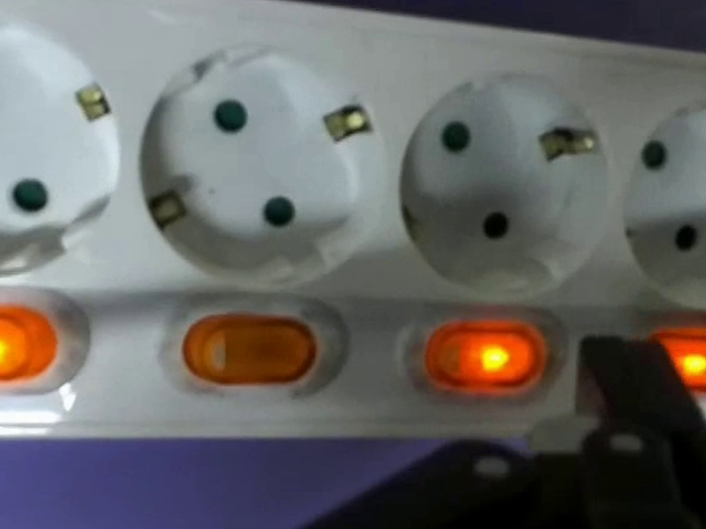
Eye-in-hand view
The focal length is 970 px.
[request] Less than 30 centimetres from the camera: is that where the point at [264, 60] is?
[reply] yes
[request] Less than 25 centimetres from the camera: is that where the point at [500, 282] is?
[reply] yes
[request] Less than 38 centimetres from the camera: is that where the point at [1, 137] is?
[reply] yes
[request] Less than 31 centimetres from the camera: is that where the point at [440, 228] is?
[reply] yes
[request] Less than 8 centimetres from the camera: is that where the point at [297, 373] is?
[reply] no
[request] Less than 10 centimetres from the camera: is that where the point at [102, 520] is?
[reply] no
